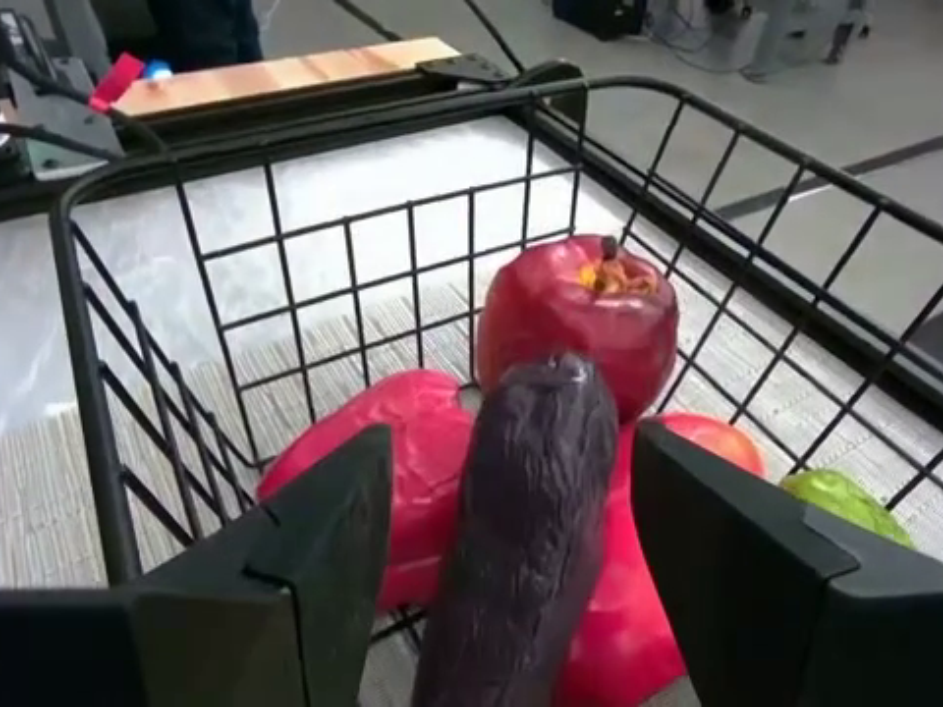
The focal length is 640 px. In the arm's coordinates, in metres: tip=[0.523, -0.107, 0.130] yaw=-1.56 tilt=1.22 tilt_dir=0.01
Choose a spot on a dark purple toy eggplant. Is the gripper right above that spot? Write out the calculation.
Dark purple toy eggplant: at (527, 489)
Going straight down, the gripper lands at: (506, 610)
Offset right in the image ≈ 0.004 m
Offset up in the image ≈ 0.022 m
Image right, in the arm's axes = (cos(yaw), sin(yaw)) = (cos(-1.56), sin(-1.56)) = (0.011, -1.000)
Image up, in the arm's axes = (-sin(yaw), cos(yaw)) = (1.000, 0.011)
Move = offset right * image right + offset up * image up = 0.004 * (0.011, -1.000) + 0.022 * (1.000, 0.011) = (0.022, -0.004) m
New position = tip + move = (0.523, -0.107) + (0.022, -0.004) = (0.545, -0.111) m
Length of the move = sqrt(0.022^2 + (-0.004)^2) = 0.022 m
Lined up (within 0.02 m)? 0.022 >= 0.02, so no
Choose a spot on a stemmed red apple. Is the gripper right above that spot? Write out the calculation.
Stemmed red apple: at (578, 313)
Going straight down, the gripper lands at: (506, 610)
Offset right in the image ≈ 0.027 m
Offset up in the image ≈ 0.099 m
Image right, in the arm's axes = (cos(yaw), sin(yaw)) = (cos(-1.56), sin(-1.56)) = (0.011, -1.000)
Image up, in the arm's axes = (-sin(yaw), cos(yaw)) = (1.000, 0.011)
Move = offset right * image right + offset up * image up = 0.027 * (0.011, -1.000) + 0.099 * (1.000, 0.011) = (0.099, -0.026) m
New position = tip + move = (0.523, -0.107) + (0.099, -0.026) = (0.622, -0.133) m
Length of the move = sqrt(0.099^2 + (-0.026)^2) = 0.102 m
Lined up (within 0.02 m)? 0.102 >= 0.02, so no
